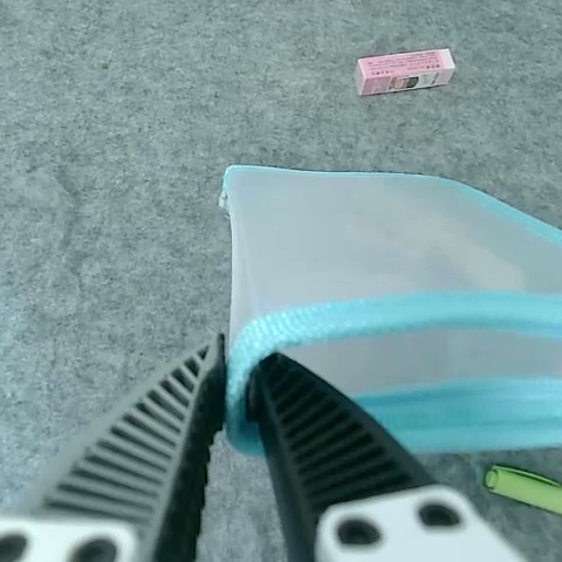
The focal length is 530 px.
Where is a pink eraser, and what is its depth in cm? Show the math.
Position in the image: (424, 69)
Endpoints: (355, 77), (454, 65)
Span in the image = sqrt((454 - 355)^2 + (77 - 65)^2) = 100 px
Actual span: about 5.7 cm
Depth = focal length * actual span / span in the image = 530 * 5.7 / 100 = 30.2 cm
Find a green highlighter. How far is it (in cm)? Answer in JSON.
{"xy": [536, 491], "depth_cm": 24.3}
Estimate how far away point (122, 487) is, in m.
0.083
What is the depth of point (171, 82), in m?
0.304
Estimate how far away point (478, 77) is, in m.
0.314
